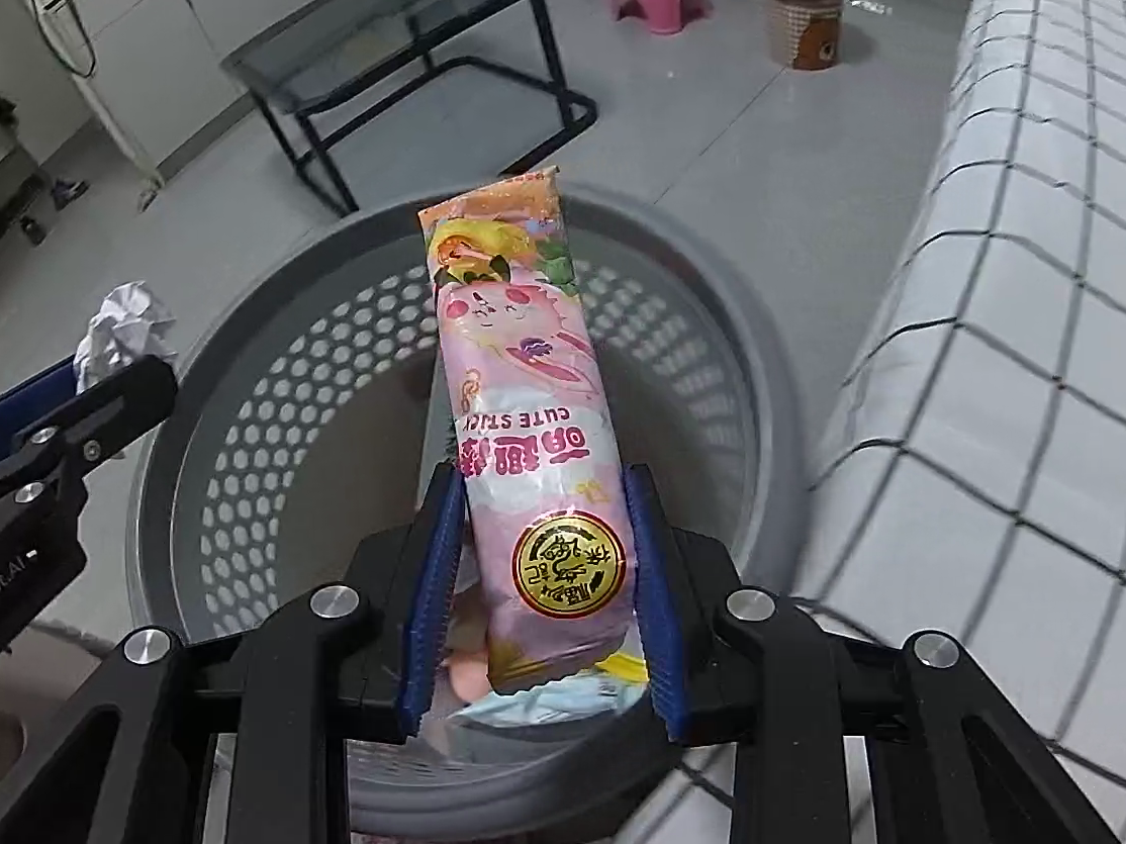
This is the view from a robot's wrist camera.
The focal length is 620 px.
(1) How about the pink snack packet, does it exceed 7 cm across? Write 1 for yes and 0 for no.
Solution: 0
